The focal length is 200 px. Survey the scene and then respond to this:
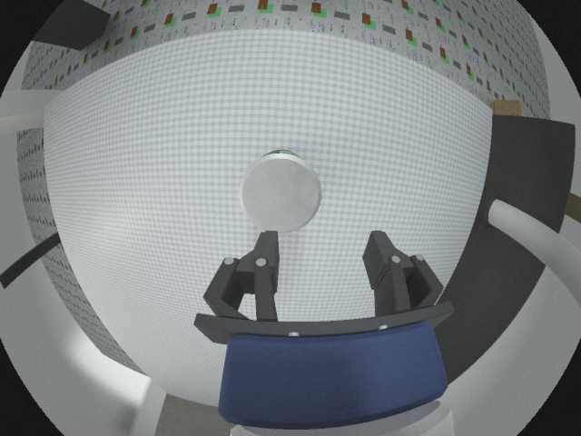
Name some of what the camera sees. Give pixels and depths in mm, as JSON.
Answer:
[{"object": "can", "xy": [280, 192], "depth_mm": 165}]

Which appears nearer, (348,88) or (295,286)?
(348,88)

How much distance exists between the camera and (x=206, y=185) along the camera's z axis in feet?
0.881

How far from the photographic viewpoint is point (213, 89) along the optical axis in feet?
0.712

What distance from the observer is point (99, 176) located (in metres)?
0.245

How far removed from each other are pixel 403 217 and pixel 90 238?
26.84 inches

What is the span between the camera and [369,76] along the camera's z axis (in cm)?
21.6

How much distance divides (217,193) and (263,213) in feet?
0.448

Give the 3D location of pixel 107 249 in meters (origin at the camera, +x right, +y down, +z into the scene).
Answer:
(-0.418, 0.072, 0.304)

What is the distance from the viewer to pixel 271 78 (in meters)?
0.217

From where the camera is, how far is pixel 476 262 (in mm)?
337

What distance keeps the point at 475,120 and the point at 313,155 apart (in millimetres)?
357

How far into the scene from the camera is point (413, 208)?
0.968 feet

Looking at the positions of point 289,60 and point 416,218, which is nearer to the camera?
point 289,60

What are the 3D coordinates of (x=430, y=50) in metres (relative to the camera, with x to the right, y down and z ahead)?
(1.029, -1.229, 0.781)

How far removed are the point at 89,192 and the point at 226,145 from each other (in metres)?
0.339

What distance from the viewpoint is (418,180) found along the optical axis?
0.907 ft

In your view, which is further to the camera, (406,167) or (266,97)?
(406,167)
